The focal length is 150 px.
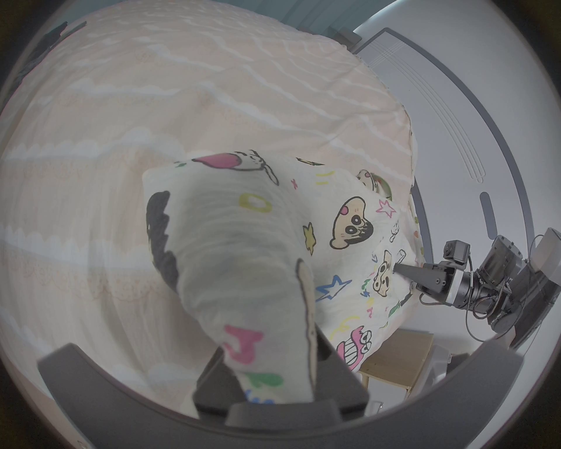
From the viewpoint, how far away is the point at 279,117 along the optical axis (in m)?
0.153

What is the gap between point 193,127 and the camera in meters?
0.101

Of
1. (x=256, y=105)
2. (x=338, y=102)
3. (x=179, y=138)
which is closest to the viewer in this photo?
(x=179, y=138)

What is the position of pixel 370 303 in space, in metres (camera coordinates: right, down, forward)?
(0.111, 0.097, 0.155)

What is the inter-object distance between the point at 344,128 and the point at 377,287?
24.4cm

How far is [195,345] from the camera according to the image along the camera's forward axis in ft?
0.241

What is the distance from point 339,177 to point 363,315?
161 mm

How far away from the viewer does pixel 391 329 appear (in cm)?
21.1

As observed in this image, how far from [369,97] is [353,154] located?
21.1 cm

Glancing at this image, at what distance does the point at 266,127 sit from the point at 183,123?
0.080m

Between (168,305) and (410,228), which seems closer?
(168,305)

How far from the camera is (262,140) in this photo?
0.437 feet

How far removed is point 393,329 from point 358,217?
0.262 m

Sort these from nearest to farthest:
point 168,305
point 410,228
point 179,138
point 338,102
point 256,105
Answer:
point 168,305, point 179,138, point 256,105, point 338,102, point 410,228

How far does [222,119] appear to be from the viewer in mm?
116

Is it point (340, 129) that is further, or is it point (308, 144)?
point (340, 129)

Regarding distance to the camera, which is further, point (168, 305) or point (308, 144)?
point (308, 144)

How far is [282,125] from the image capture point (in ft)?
0.497

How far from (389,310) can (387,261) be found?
0.265 ft

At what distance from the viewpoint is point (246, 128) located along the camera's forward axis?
128mm

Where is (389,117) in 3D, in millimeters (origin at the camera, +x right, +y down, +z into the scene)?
(257, -249, 259)

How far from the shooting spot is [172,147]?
0.091 meters

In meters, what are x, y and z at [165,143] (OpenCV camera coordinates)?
(-0.086, -0.061, 0.089)
